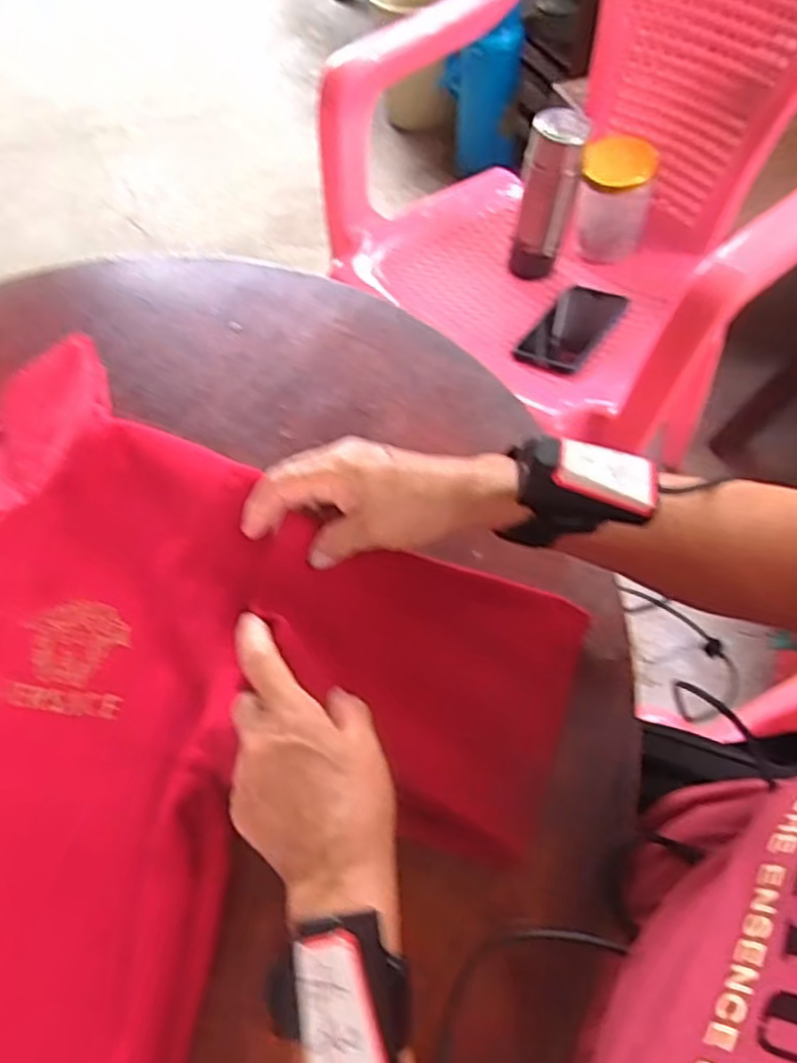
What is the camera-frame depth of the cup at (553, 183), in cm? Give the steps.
Edges: (564, 106), (528, 280)
Physical size across the view ≈ 20.2 cm
Size in pixels = √((564 - 528)² + (280 - 106)²) = 178 px
Focal length ≈ 710 px
Depth = focal length · physical size / size in pixels = 710 · 20.2 / 178 = 80.6 cm
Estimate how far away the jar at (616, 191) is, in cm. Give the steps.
Edges: (624, 134), (608, 263)
Physical size across the view ≈ 15.6 cm
Size in pixels = √((624 - 608)² + (263 - 134)²) = 130 px
Depth = focal length · physical size / size in pixels = 710 · 15.6 / 130 = 85.2 cm
